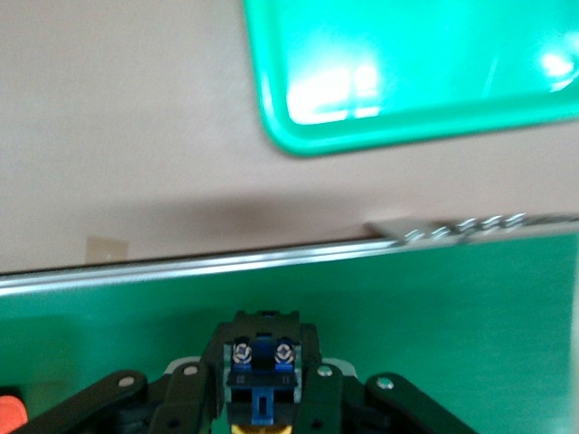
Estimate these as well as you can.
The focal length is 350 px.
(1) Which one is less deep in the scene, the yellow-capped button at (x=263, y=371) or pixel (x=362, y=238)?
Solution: yellow-capped button at (x=263, y=371)
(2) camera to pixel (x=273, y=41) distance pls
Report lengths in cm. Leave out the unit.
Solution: 22.3
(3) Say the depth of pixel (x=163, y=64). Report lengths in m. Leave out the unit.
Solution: 0.230
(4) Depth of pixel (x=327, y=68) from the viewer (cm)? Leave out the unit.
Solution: 23.7
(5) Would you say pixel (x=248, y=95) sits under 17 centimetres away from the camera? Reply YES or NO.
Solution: NO
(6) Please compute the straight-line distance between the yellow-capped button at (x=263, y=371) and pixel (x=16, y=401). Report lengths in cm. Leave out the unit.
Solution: 16.0
